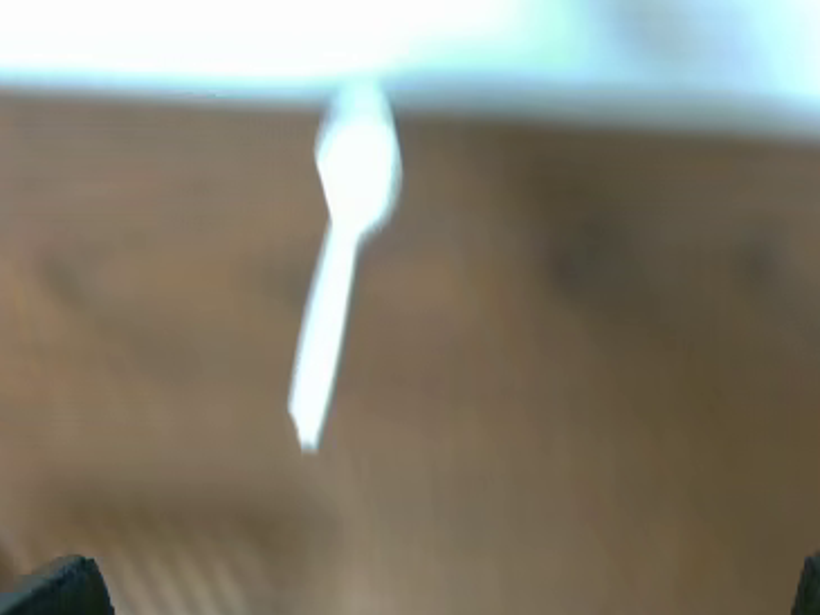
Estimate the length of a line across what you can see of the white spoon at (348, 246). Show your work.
Actual span ≈ 15.5 cm
Opposite edges: (334, 383), (366, 86)
Span in the image = √((366 - 334)² + (383 - 86)²) = 299 px
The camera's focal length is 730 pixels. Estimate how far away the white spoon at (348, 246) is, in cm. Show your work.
Distance = focal length · actual span / span in the image = 730 · 15.5 / 299 = 37.8 cm
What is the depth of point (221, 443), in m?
0.338
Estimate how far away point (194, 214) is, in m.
0.366
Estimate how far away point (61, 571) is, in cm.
8.8
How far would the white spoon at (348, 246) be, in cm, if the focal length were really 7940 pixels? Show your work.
Distance = focal length · actual span / span in the image = 7940 · 15.5 / 299 = 411.6 cm
